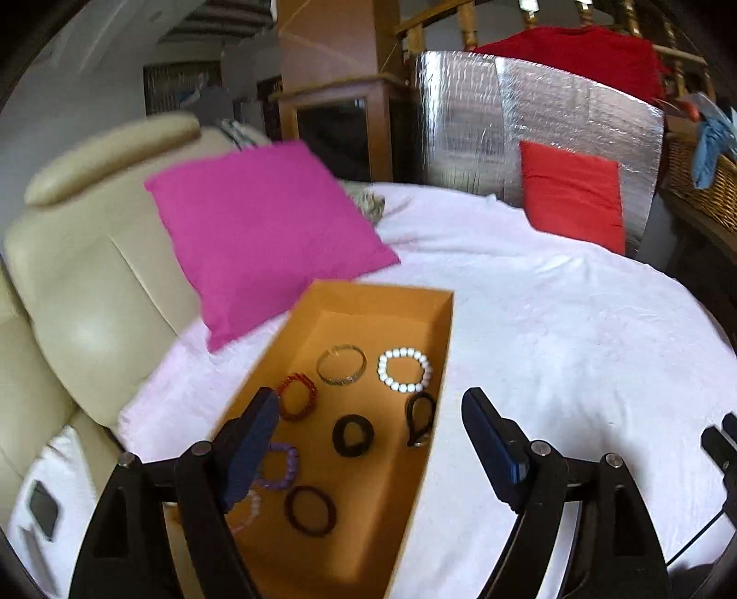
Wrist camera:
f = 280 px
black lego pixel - Not visible
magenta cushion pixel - 263,231
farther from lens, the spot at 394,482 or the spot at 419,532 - The spot at 394,482
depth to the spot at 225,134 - 668 millimetres
